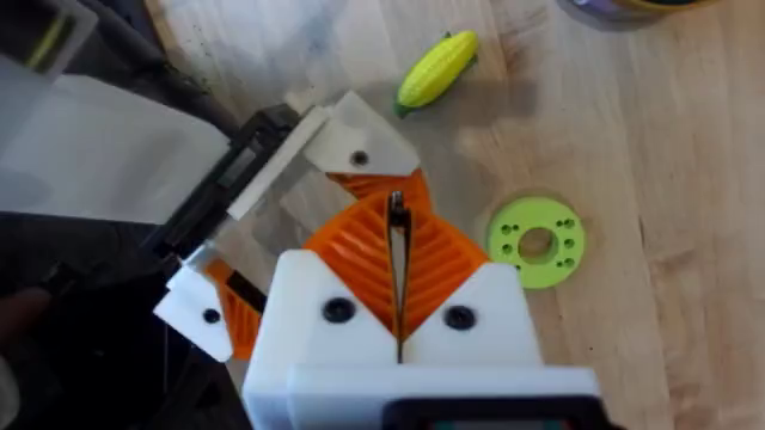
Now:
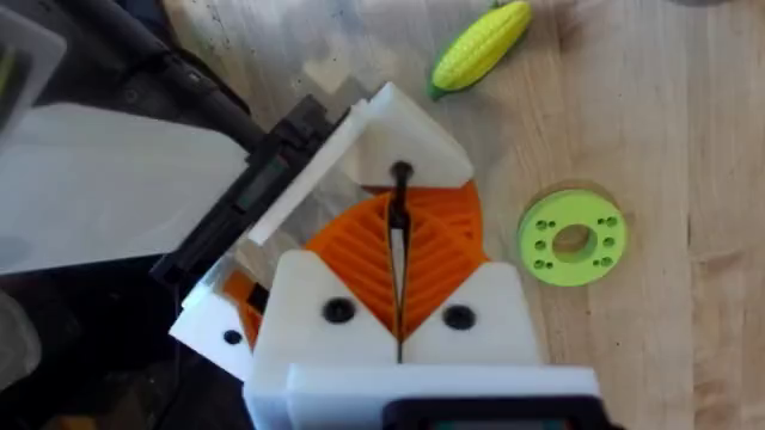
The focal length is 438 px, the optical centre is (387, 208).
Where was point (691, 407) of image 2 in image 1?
[669, 412]
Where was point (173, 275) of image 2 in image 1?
[161, 251]
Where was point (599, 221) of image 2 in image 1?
[558, 223]
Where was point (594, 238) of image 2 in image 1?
[555, 240]
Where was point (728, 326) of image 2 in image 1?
[692, 325]
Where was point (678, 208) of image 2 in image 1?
[629, 210]
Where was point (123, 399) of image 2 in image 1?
out of view
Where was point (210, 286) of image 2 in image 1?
[194, 266]
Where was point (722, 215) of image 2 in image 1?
[669, 216]
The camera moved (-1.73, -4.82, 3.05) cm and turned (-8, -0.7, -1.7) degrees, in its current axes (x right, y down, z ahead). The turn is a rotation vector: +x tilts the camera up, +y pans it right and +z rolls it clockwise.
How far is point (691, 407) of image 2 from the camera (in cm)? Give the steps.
Match in image 1: (669, 412)
Lens distortion: small
Corrected for the turn = (669, 412) rotated by (8, 0.7, 1.7) degrees = (656, 351)
Disparity in y = 351 − 407 = -56 px
Pixels from centre = 351 − 208 = 143 px
Depth = (focal length × move down − pixels from centre × move ahead) ÷ disparity = (438 × (-4.82) − 143 × 3.05) ÷ (-56) = (-2111.16 − 436.15) ÷ (-56) = -2547.31 ÷ (-56) = 45.5 cm
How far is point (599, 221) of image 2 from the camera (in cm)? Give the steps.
Match in image 1: (558, 223)
Lens distortion: small
Corrected for the turn = (558, 223) rotated by (8, 0.7, 1.7) degrees = (565, 167)
Disparity in y = 167 − 221 = -54 px
Pixels from centre = 167 − 208 = -41 px
Depth = (focal length × move down − pixels from centre × move ahead) ÷ disparity = (438 × (-4.82) − (-41) × 3.05) ÷ (-54) = (-2111.16 − (-125.05)) ÷ (-54) = -1986.11 ÷ (-54) = 36.8 cm
